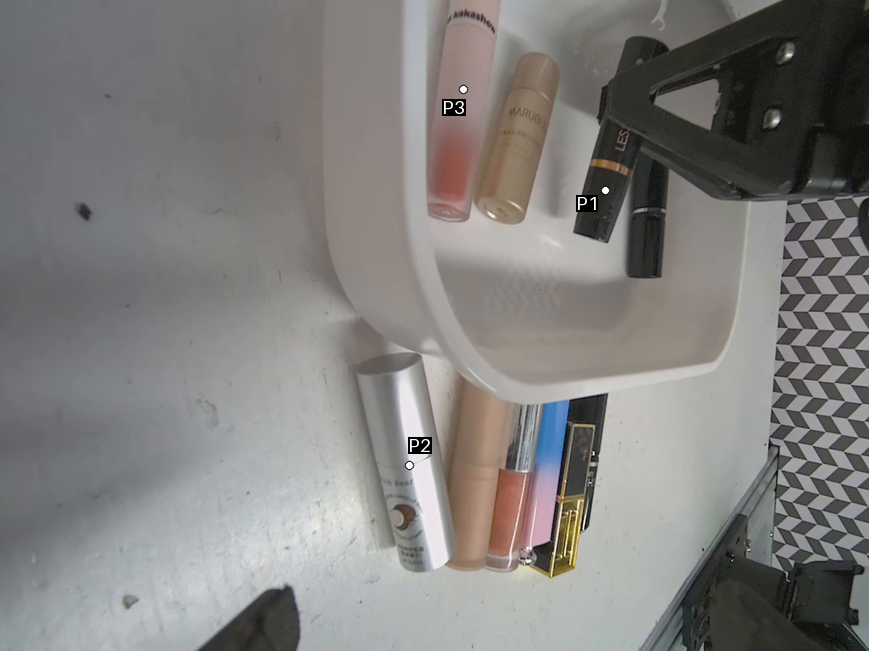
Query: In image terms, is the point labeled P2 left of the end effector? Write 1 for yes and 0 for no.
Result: 1
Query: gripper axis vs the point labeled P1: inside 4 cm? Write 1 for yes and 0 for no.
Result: 0
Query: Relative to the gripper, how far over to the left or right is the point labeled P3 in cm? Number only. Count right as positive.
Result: -0.8
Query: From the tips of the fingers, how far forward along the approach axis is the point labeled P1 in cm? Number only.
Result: 14.5
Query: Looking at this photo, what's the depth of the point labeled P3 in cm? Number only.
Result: 16.7
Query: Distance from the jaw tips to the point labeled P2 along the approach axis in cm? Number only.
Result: 5.9
